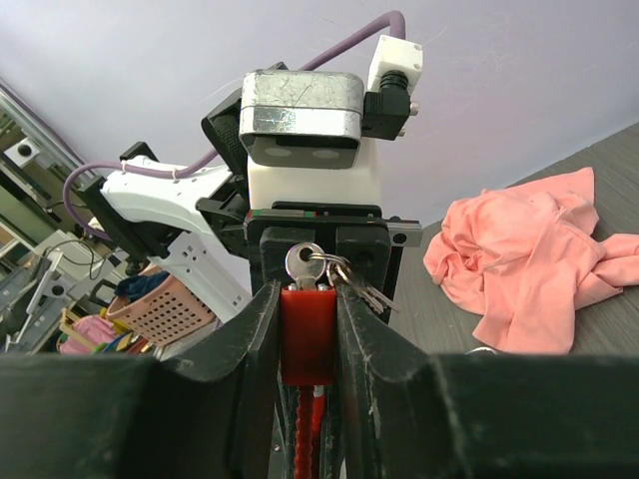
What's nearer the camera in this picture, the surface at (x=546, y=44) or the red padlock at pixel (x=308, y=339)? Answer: The red padlock at pixel (x=308, y=339).
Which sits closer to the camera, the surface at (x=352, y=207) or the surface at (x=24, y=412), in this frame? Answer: The surface at (x=24, y=412).
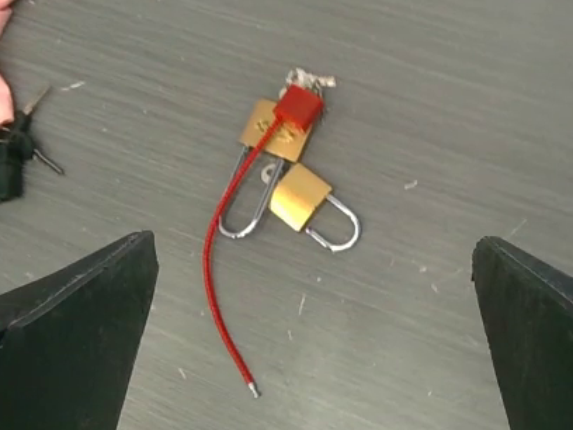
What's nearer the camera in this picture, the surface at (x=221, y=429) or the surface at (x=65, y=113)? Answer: The surface at (x=221, y=429).
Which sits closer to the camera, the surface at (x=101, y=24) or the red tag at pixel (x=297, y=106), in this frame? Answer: The red tag at pixel (x=297, y=106).
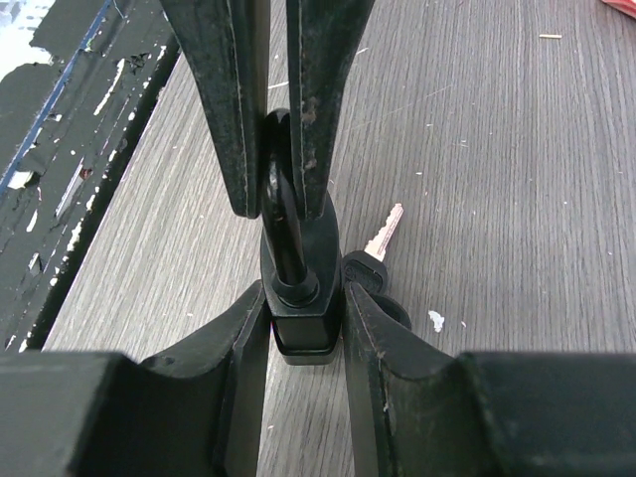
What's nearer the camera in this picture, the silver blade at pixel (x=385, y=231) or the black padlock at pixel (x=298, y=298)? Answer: The black padlock.
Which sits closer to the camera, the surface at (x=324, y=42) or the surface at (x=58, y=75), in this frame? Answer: The surface at (x=324, y=42).
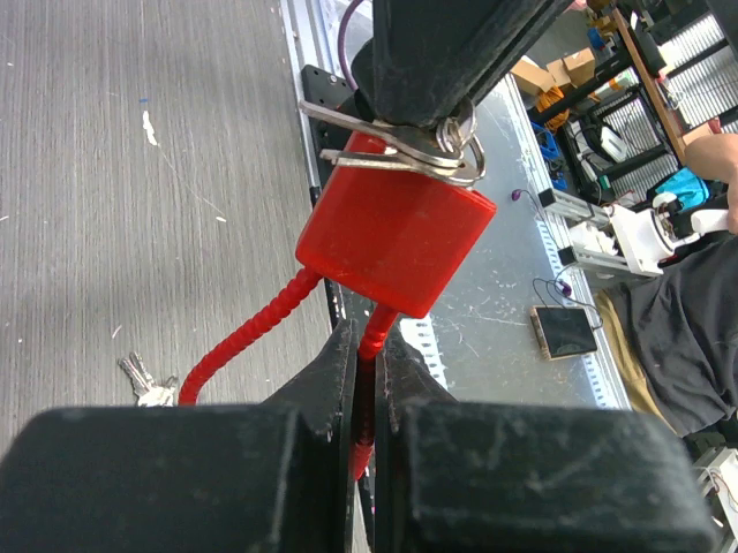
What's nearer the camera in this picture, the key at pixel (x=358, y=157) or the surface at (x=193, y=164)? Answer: The key at pixel (x=358, y=157).
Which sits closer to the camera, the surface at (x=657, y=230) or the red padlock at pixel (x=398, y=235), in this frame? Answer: The red padlock at pixel (x=398, y=235).
